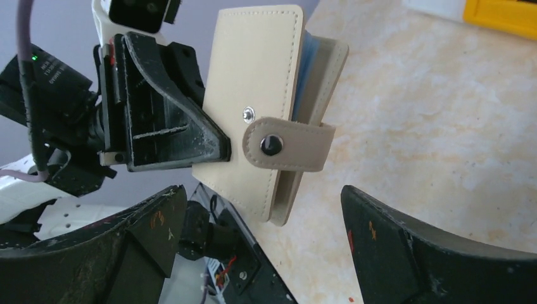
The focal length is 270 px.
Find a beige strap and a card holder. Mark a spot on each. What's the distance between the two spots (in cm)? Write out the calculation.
Beige strap: pixel (306, 139), depth: about 12.2 cm
Card holder: pixel (252, 79), depth: about 13.7 cm
Gap across the image: about 4.0 cm
Depth gap = 13.7 - 12.2 = 1.5 cm
Total distance = sqrt(gap across the image^2 + depth gap^2) = sqrt(4.0^2 + 1.5^2) = 4.3 cm
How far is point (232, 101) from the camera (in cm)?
15.0
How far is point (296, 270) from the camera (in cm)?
40.6
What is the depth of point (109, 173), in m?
0.300
